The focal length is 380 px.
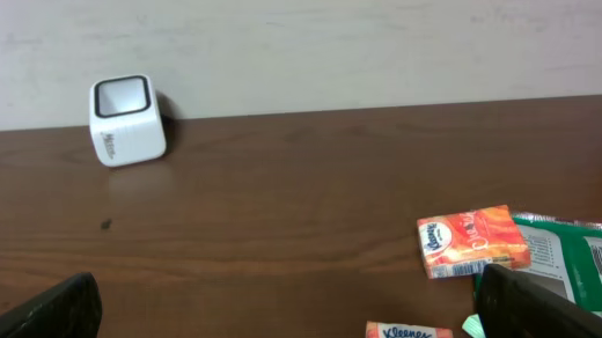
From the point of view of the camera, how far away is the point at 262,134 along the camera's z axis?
1.826 feet

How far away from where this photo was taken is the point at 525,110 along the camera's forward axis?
0.592 metres

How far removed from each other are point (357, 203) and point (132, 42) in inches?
16.18

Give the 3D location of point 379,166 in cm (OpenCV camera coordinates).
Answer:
(9.6, -0.4, 47.0)

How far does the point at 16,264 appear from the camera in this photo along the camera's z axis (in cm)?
34.0

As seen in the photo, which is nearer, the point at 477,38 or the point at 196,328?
the point at 196,328

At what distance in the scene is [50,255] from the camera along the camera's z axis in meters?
0.350

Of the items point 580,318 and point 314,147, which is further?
point 314,147

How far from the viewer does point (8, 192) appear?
1.462 feet

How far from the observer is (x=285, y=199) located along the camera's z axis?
416 mm

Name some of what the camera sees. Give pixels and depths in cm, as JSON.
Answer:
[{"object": "barcoded green packet", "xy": [597, 261], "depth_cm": 30.4}, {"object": "small white box", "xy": [127, 120], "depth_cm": 46.6}]

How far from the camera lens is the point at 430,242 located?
313 millimetres

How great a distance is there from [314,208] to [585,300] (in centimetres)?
23.1

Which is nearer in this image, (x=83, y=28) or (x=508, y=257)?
(x=508, y=257)

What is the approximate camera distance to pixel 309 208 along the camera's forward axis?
40.1cm

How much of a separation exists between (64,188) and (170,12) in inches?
11.14

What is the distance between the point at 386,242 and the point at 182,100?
408mm

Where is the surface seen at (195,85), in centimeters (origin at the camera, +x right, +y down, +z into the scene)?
(-16.9, -13.4, 58.8)
